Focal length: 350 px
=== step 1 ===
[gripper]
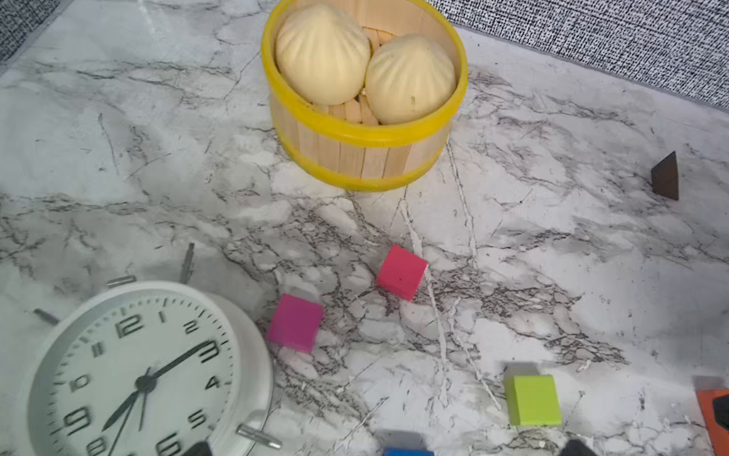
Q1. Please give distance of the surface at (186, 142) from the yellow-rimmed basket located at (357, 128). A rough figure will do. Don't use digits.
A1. sixteen centimetres

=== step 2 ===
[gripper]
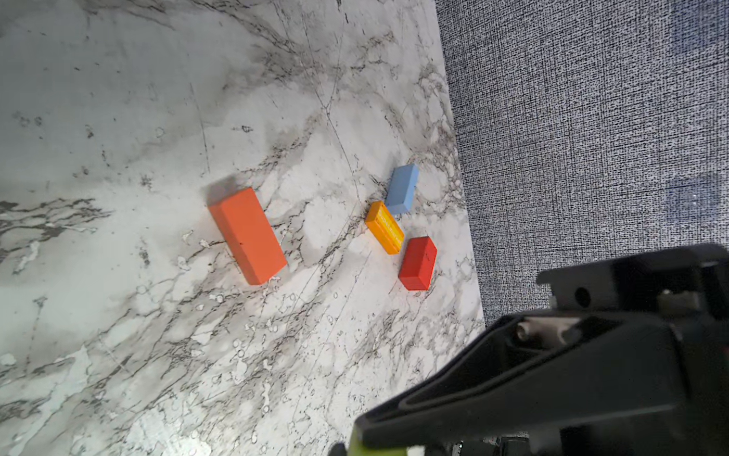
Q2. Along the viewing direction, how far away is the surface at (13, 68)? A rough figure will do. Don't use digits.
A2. eighteen centimetres

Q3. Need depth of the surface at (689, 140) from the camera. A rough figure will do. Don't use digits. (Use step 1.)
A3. thirty-eight centimetres

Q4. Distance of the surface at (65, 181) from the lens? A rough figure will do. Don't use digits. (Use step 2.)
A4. nineteen centimetres

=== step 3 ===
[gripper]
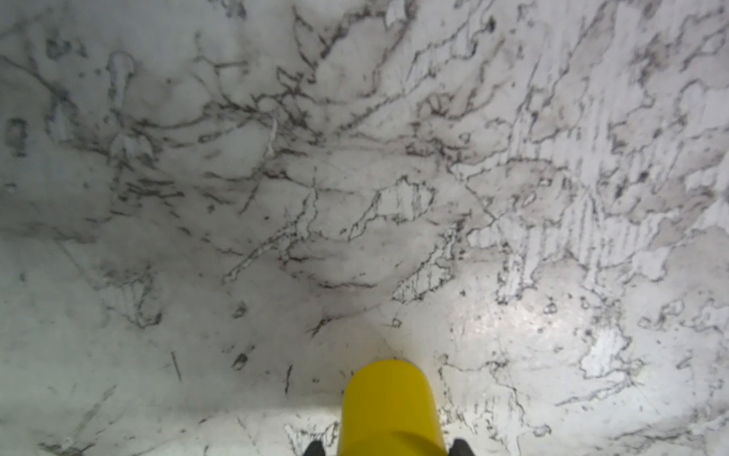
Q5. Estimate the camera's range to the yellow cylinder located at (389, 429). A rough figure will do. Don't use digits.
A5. eight centimetres

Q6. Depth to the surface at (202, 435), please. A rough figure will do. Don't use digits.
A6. twelve centimetres

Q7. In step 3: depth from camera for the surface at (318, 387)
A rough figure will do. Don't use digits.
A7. eleven centimetres

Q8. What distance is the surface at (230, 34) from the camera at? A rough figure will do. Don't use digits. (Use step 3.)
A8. nine centimetres

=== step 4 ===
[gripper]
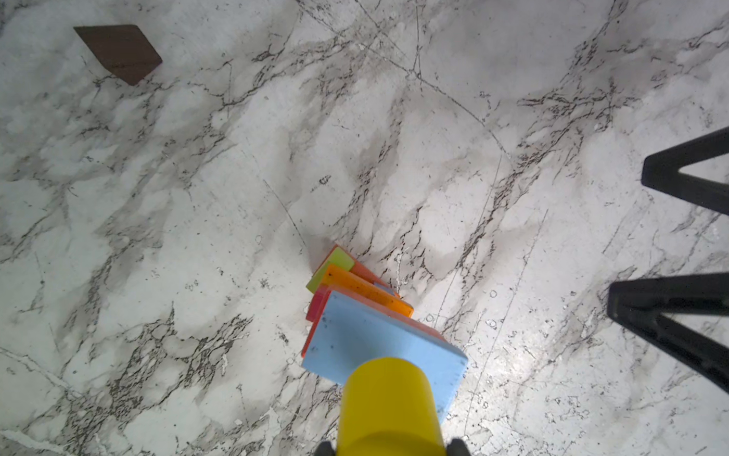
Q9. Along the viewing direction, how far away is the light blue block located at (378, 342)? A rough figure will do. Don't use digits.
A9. thirteen centimetres

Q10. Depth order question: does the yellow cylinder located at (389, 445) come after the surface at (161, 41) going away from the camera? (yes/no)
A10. no

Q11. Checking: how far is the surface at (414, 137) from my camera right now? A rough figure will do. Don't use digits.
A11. twenty-seven centimetres

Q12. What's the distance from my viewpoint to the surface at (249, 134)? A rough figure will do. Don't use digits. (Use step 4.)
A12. twenty-seven centimetres

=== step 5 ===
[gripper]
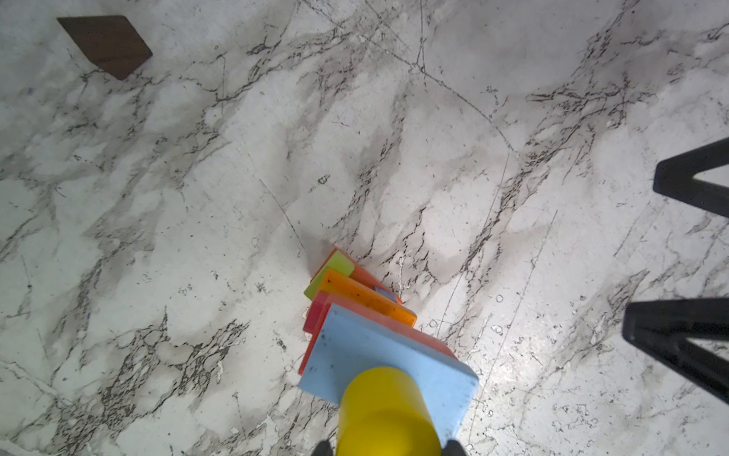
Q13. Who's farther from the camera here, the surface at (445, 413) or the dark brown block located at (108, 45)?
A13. the dark brown block located at (108, 45)

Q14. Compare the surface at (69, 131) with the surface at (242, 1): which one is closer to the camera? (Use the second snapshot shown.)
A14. the surface at (69, 131)

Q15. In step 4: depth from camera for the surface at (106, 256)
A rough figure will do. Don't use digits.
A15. twenty-six centimetres

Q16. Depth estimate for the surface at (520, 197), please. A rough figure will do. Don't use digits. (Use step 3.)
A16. ten centimetres

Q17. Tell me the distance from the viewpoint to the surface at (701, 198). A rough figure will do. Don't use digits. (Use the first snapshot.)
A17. thirty-four centimetres

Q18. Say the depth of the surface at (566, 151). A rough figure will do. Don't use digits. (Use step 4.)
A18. twenty-seven centimetres

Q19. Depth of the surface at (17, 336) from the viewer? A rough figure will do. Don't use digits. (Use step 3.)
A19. eleven centimetres

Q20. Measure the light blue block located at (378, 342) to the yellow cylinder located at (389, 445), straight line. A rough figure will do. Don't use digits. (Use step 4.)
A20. five centimetres

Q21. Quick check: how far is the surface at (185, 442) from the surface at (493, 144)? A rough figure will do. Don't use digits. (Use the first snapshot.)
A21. thirty-three centimetres

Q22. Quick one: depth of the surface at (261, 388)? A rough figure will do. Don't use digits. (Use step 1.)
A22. twenty-one centimetres

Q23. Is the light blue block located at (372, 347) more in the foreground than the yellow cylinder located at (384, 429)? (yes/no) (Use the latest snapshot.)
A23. no

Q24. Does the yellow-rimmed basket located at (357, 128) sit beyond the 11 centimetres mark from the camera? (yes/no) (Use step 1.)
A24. yes

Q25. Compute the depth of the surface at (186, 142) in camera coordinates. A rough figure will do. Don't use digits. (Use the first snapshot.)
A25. thirty-one centimetres

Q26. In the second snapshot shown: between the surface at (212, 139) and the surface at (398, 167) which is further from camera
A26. the surface at (398, 167)

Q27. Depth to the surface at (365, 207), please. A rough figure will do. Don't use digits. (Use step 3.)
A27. ten centimetres

